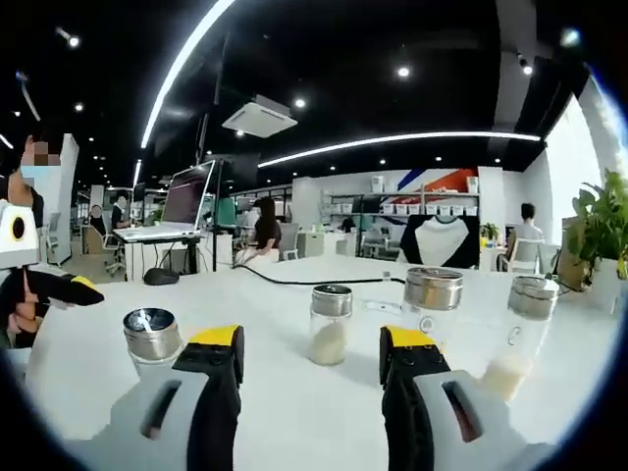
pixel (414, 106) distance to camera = 265.2 centimetres.
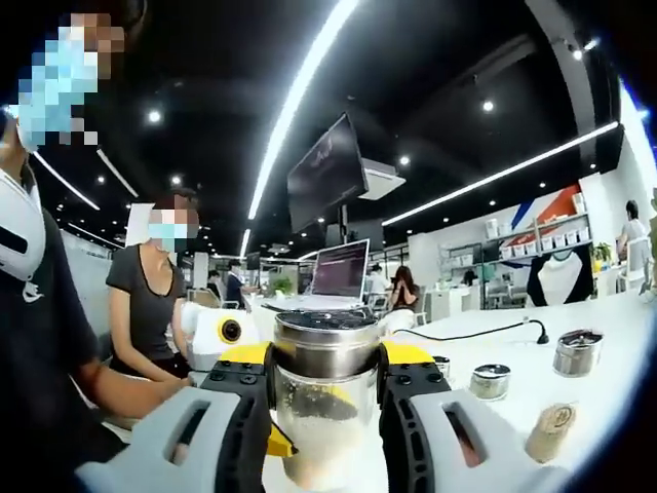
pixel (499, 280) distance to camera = 355.2 centimetres.
